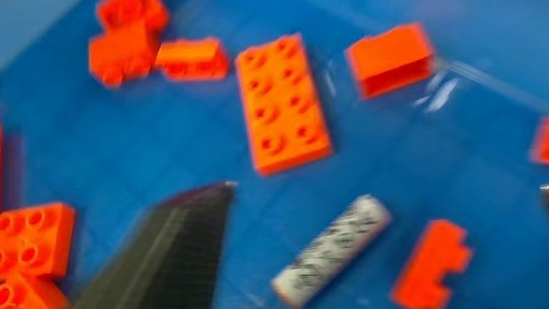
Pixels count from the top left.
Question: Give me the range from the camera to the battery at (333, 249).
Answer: 16 centimetres

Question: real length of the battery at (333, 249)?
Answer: 5 centimetres

